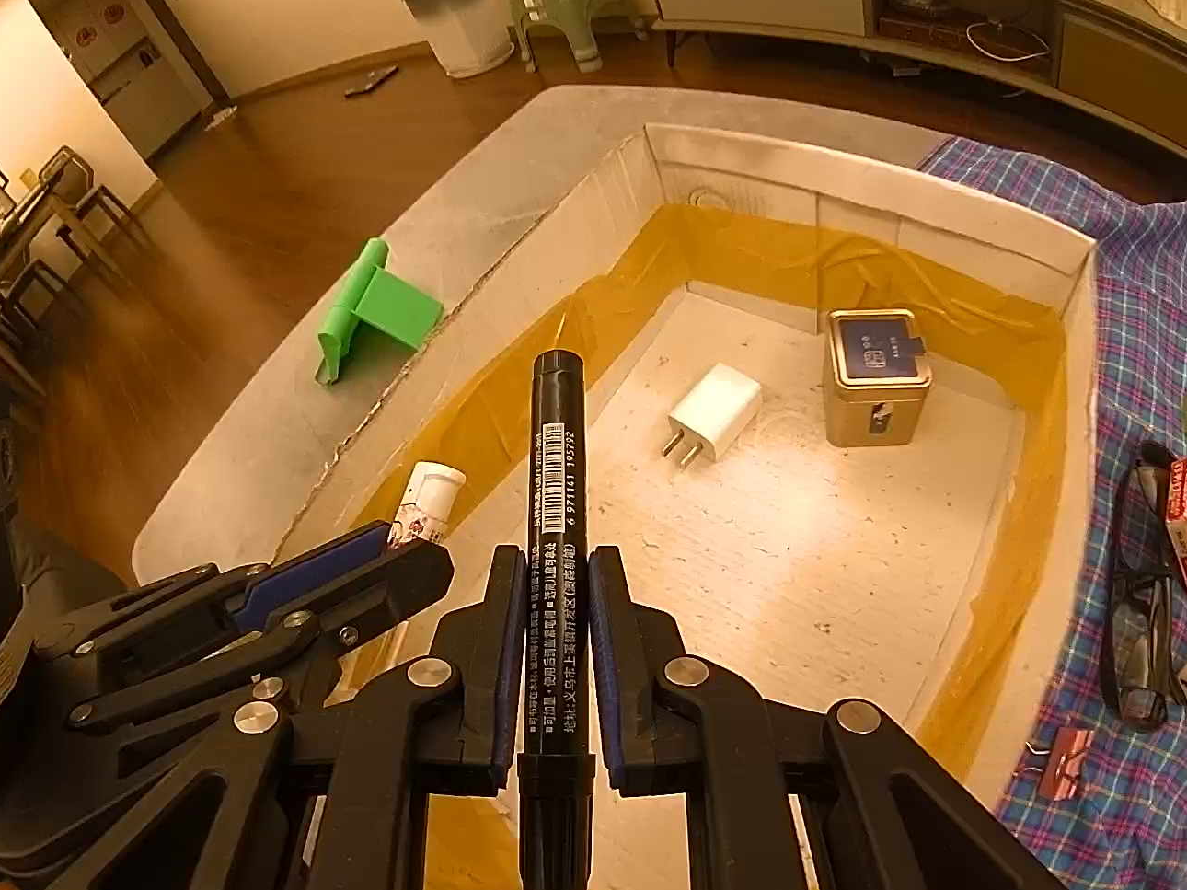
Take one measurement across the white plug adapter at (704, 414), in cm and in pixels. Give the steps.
True size ~ 3.2 cm
Endpoints: (684, 398), (734, 438)
Apparent size = sqrt((734 - 684)**2 + (438 - 398)**2) = 64 px
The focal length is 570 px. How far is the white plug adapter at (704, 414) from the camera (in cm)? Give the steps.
Distance from the camera = focal length * true size / apparent size = 570 * 3.2 / 64 = 28.5 cm
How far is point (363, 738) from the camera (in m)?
0.064
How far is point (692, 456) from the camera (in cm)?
27.4
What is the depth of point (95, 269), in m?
2.895
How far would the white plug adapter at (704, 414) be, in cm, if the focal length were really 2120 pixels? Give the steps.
Distance from the camera = focal length * true size / apparent size = 2120 * 3.2 / 64 = 106.0 cm
